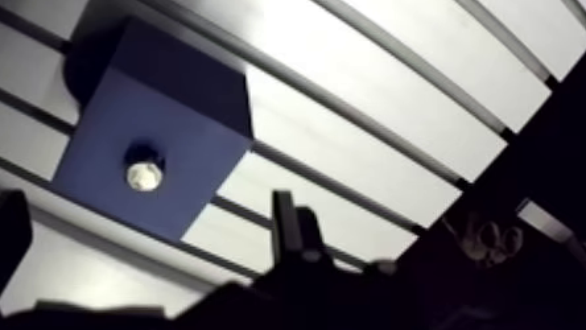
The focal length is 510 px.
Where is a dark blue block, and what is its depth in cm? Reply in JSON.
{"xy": [166, 98], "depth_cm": 22.1}
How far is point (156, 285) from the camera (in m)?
0.373
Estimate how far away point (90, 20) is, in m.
0.269
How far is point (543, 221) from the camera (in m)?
1.712
